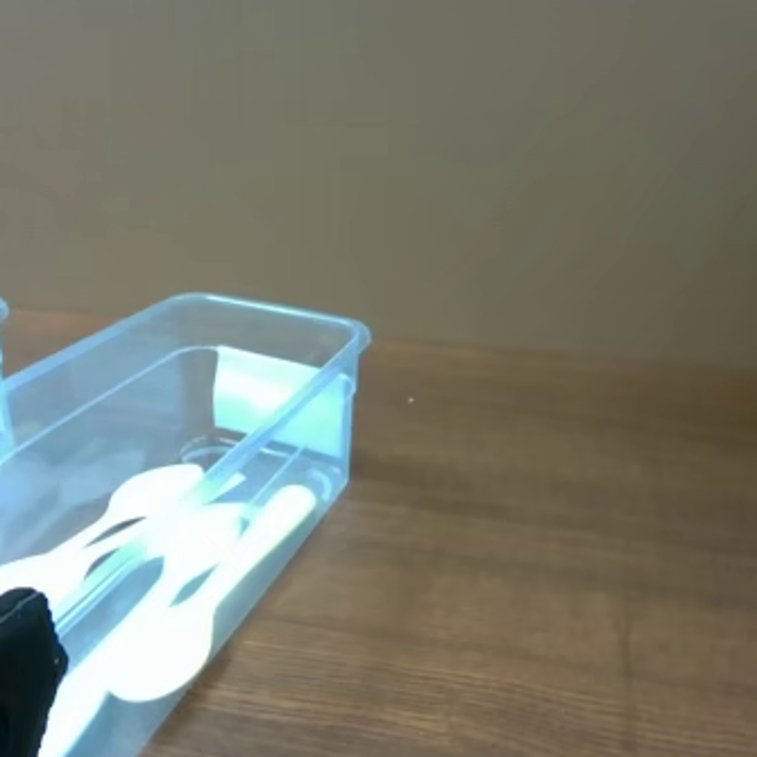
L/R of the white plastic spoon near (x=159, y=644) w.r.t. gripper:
Left.
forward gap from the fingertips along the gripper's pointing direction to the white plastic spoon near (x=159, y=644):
141 millimetres.
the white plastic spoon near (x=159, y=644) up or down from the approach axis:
Down.
